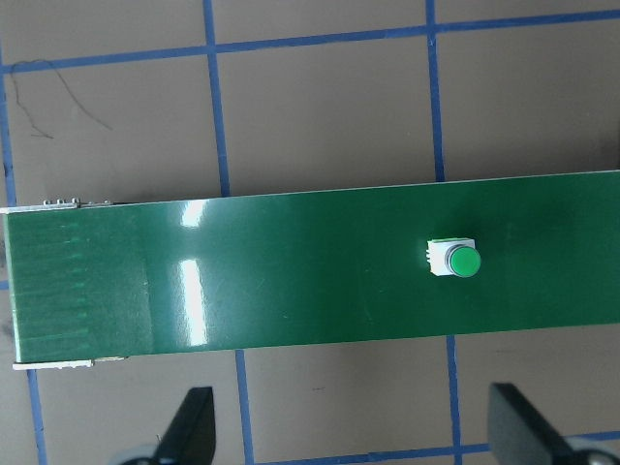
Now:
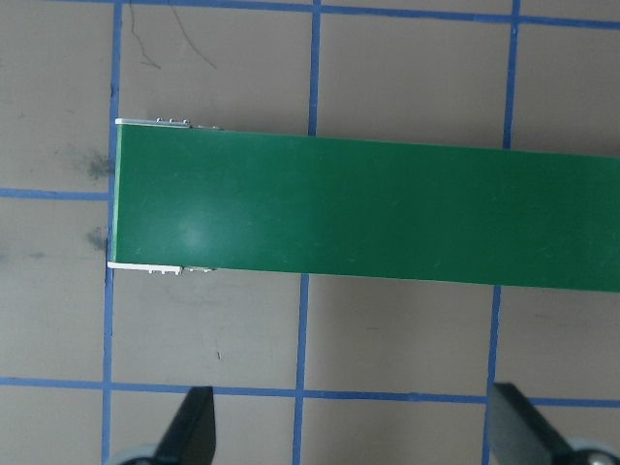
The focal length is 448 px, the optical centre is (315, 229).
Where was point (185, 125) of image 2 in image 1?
[73, 205]
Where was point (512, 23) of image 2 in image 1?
[429, 34]
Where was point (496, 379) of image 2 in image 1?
[462, 426]
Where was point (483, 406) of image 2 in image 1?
[452, 455]
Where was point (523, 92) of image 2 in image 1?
[451, 110]
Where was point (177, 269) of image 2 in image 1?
[88, 363]
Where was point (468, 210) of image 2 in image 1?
[397, 257]
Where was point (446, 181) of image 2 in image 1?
[367, 229]
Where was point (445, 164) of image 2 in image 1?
[364, 209]
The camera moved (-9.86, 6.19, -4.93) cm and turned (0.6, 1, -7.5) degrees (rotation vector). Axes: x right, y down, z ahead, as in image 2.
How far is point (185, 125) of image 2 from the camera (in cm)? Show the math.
Same point in image 1: (73, 205)
Lens distortion: small
With the camera's turn undone = (73, 205) rotated by (-0.6, -1, 7.5) degrees = (68, 177)
Parallax in x = 68 - 185 = -117 px
Pixels from centre = 68 - 315 = -247 px
Depth = (focal length · move right - pixels from centre · move ahead) / parallax = (448 · (-9.86) - (-247) · (-4.93)) / (-117) = (-4417.28 - 1217.71) / (-117) = -5634.99 / (-117) = 48.2 cm
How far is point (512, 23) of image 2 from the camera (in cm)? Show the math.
Same point in image 1: (429, 34)
Lens distortion: small
With the camera's turn undone = (429, 34) rotated by (-0.6, -1, 7.5) degrees = (444, 56)
Parallax in x = 444 - 512 = -68 px
Pixels from centre = 444 - 315 = 129 px
Depth = (focal length · move right - pixels from centre · move ahead) / parallax = (448 · (-9.86) - 129 · (-4.93)) / (-68) = (-4417.28 - (-635.97)) / (-68) = -3781.31 / (-68) = 55.6 cm
